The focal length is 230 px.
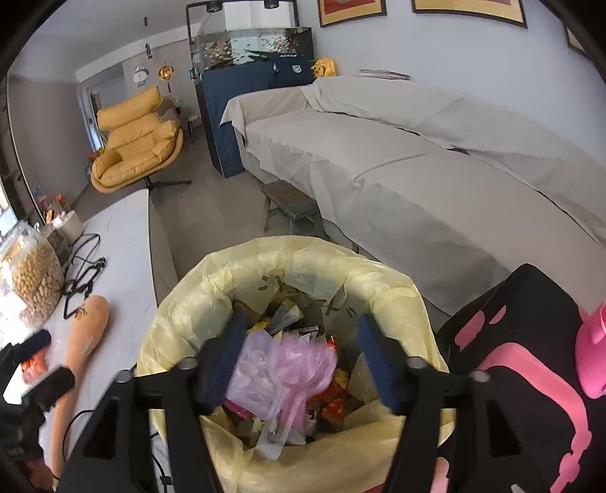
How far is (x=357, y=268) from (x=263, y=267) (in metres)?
0.094

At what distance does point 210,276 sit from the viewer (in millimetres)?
222

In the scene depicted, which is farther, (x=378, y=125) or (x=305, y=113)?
(x=305, y=113)

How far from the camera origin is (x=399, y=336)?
168 mm

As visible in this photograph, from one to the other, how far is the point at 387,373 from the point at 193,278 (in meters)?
0.207

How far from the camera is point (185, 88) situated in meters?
3.411

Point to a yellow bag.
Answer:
(295, 273)

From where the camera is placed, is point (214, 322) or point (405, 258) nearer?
point (214, 322)

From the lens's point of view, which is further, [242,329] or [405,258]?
[405,258]

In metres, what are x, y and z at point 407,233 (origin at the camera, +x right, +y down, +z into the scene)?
(0.274, -0.061, 0.556)

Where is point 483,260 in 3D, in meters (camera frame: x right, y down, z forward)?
(0.375, 0.006, 0.372)

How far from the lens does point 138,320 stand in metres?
0.337

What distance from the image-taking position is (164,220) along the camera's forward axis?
1387 mm

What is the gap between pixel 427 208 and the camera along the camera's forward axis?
48.2 cm

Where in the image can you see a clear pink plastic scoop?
[303, 372]

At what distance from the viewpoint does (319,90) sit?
1375 mm

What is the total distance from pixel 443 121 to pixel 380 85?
1.442ft

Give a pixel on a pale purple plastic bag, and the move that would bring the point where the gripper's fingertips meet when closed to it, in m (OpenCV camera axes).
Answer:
(254, 376), offset (-0.044, 0.072, 0.062)

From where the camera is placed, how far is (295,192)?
963mm

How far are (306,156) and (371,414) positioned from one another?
2.763ft
